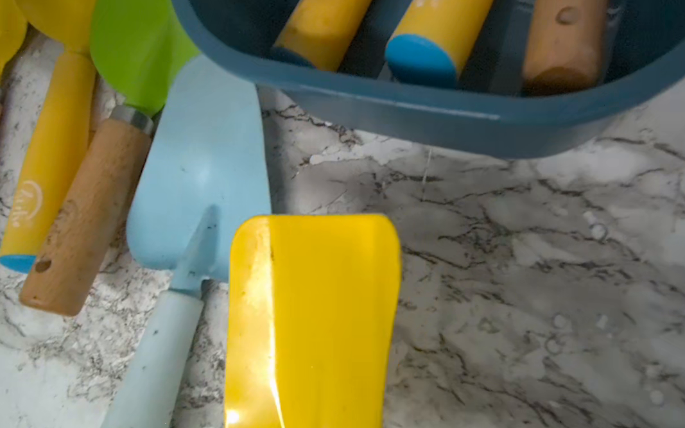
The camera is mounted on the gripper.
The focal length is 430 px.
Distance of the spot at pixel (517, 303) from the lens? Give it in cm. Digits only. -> 15.0
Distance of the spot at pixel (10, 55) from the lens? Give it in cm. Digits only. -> 26.1
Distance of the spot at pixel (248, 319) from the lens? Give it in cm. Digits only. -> 11.8
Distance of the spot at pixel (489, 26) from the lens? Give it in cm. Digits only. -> 17.0
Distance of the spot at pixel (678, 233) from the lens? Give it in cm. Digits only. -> 13.7
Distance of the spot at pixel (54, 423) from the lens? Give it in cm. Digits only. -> 20.7
